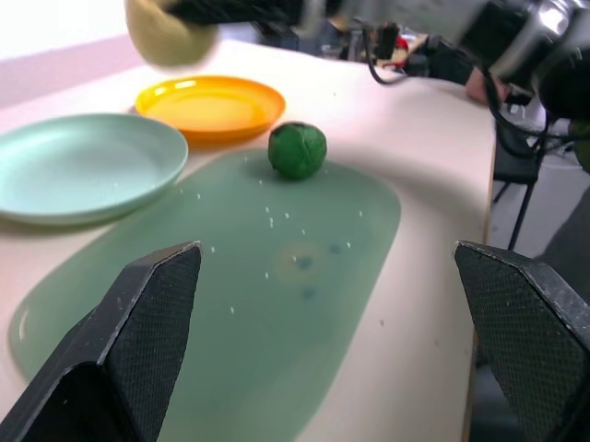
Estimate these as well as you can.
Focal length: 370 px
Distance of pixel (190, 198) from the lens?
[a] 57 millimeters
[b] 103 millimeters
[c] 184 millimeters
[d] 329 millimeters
[d] 329 millimeters
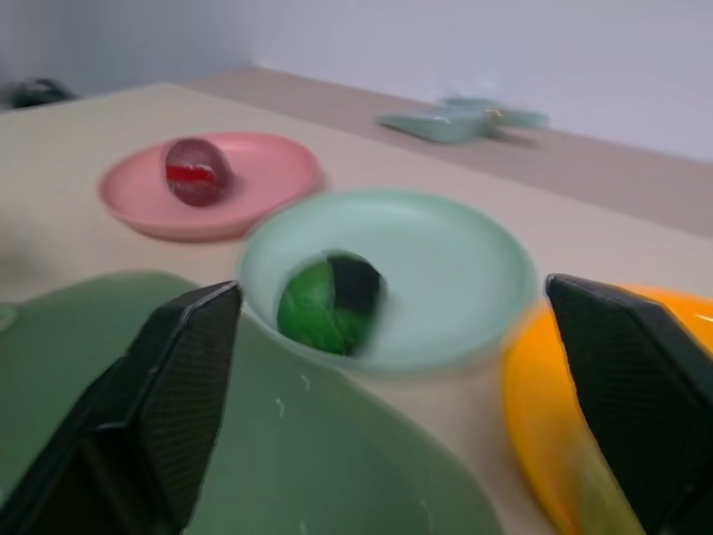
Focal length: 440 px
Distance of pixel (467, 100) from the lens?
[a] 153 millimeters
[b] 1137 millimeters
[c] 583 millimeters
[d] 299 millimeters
[c] 583 millimeters
